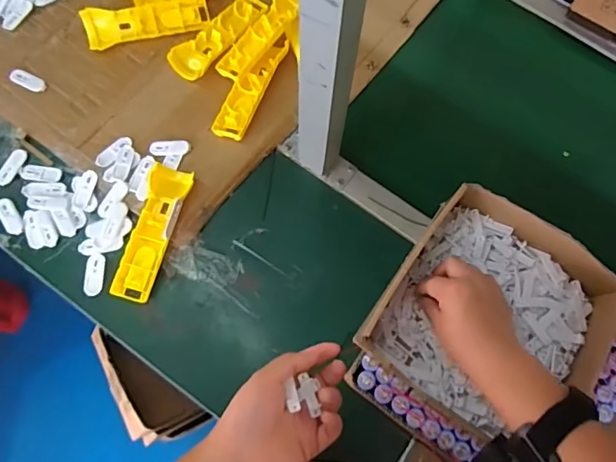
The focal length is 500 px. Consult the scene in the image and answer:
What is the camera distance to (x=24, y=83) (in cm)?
68.2

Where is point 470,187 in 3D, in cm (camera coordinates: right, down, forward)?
(16.6, -4.4, 49.6)

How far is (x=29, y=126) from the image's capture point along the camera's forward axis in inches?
26.27

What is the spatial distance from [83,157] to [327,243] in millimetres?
329

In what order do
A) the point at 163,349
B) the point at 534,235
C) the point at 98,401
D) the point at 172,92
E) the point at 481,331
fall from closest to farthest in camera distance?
the point at 481,331 < the point at 534,235 < the point at 163,349 < the point at 172,92 < the point at 98,401

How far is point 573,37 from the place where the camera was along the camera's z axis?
2.452ft

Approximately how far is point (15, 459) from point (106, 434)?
195mm

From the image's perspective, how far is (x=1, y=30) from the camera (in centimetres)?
71.3

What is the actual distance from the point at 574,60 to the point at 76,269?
0.78m

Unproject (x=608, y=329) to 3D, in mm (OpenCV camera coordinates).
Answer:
(287, 94, 458)

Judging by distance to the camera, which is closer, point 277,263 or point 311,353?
point 311,353

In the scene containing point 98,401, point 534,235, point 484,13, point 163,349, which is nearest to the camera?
point 534,235

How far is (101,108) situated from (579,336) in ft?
2.08

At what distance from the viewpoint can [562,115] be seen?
0.80 meters

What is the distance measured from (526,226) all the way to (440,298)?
0.13m

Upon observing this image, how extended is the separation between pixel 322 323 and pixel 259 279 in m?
0.09

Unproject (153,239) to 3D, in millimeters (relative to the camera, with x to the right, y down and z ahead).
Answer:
(-183, 10, 616)

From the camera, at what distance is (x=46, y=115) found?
26.44 inches

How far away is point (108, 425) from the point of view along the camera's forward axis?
1.27 metres

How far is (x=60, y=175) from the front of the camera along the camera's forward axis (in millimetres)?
653

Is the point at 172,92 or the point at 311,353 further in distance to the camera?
the point at 172,92

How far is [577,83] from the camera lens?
30.55 inches

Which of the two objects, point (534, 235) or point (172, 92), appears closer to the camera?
point (534, 235)
